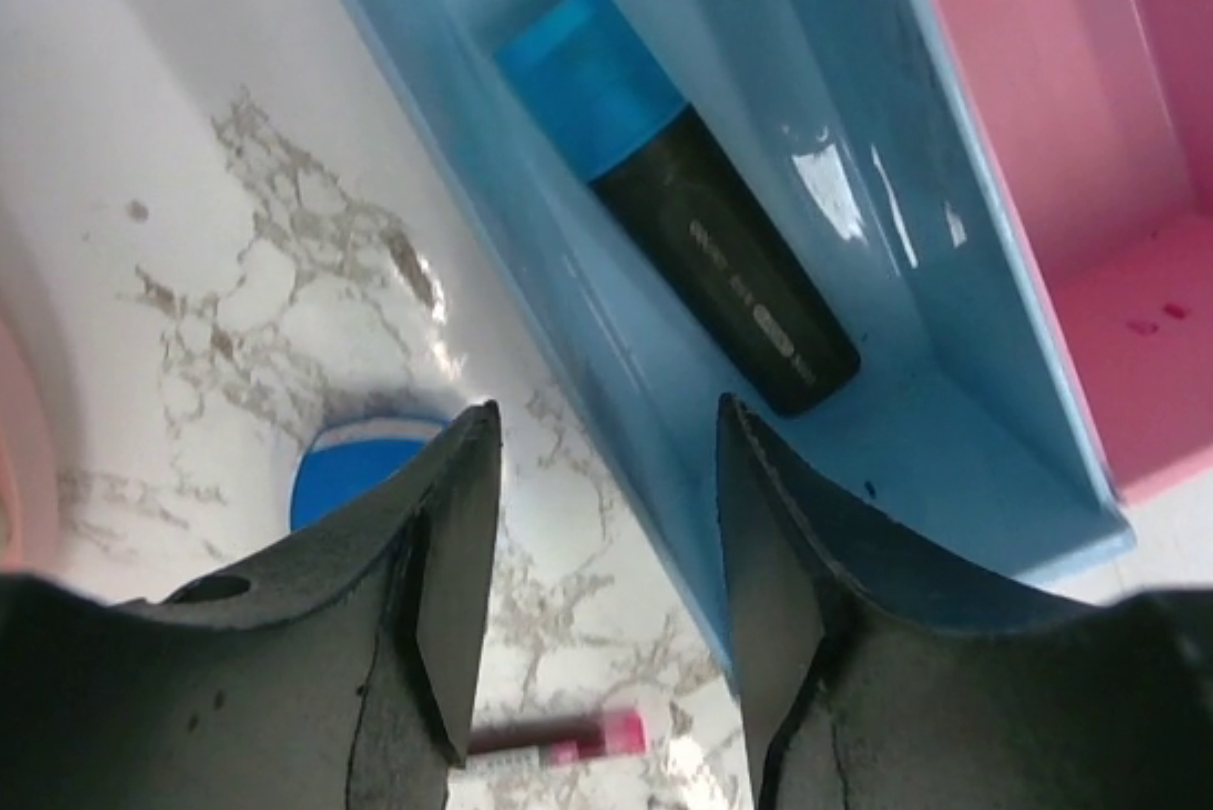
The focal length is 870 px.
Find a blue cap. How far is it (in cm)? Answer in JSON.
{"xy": [590, 81], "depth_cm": 17.5}
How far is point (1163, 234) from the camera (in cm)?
21.2
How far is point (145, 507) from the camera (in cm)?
21.3
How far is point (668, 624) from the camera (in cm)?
23.5
